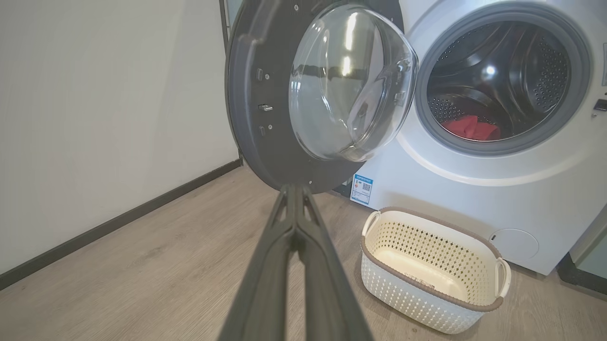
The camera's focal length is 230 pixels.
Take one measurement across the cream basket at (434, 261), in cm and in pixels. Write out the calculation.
Real size ≈ 25.6 cm
Opposite edges: (410, 318), (450, 224)
Size in the image = √((450 − 410)² + (318 − 224)²) = 102 px
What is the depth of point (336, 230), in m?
0.81
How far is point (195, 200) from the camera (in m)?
1.00
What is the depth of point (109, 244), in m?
0.79
